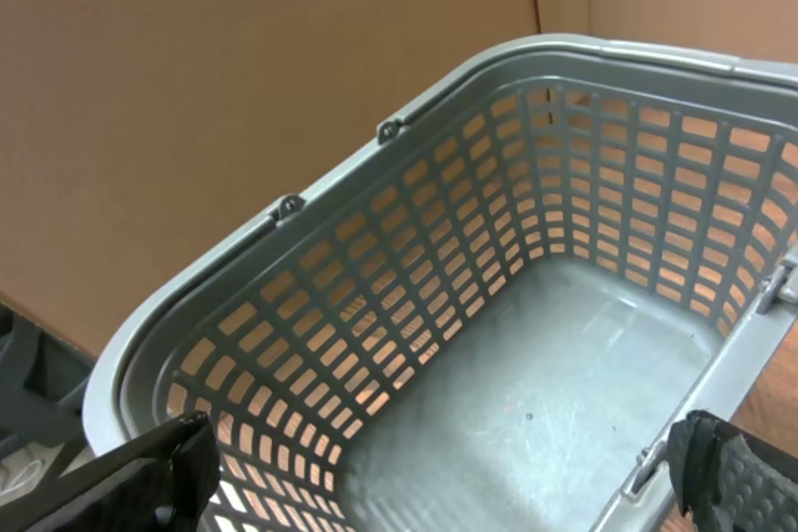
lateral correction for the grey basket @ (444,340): Left by 7 millimeters
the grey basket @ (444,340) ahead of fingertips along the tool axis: 350 millimeters
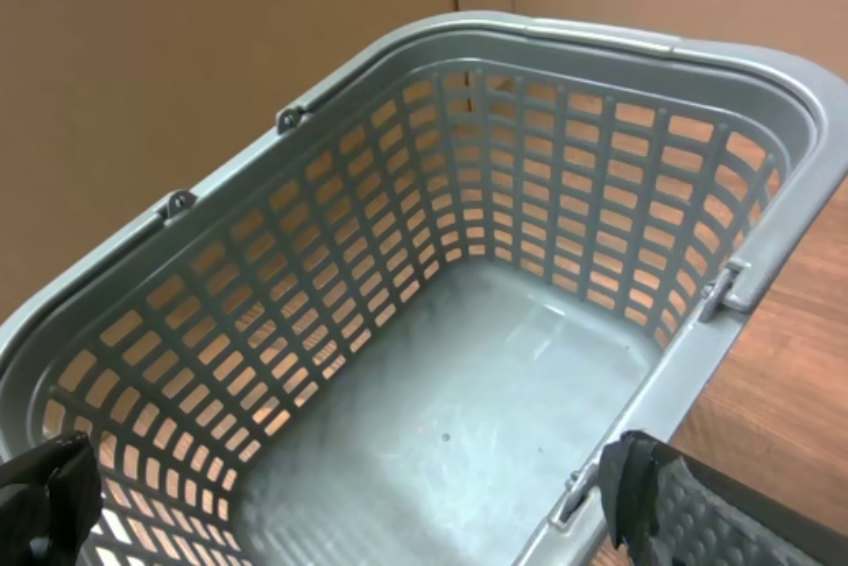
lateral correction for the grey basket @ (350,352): Left by 7 millimeters
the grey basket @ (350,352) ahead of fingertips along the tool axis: 363 millimeters
